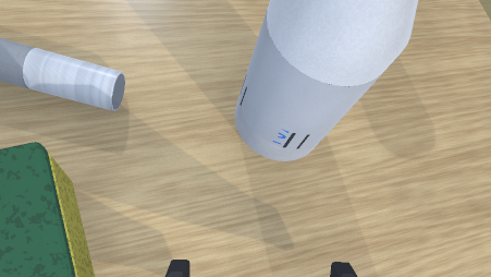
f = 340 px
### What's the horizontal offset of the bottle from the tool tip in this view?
19 mm right

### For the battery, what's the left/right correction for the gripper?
93 mm left

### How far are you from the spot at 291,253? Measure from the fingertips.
24 mm

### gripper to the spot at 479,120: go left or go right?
right

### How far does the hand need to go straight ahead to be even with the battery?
31 mm

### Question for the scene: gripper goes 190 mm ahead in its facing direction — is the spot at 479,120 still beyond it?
no

